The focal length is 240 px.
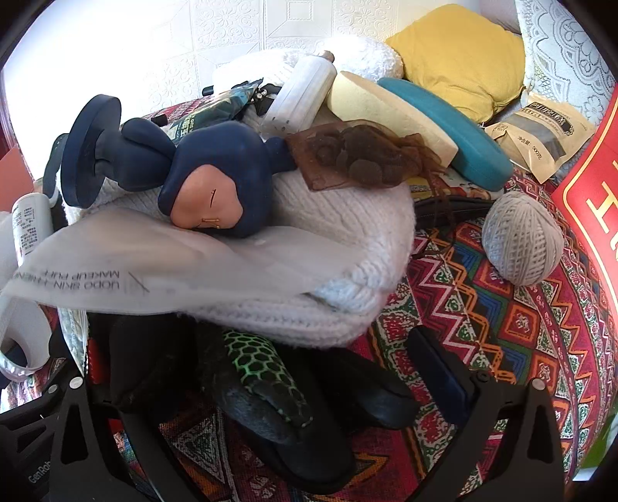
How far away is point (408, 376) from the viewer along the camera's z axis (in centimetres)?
9.4

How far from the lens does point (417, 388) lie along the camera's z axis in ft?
0.294
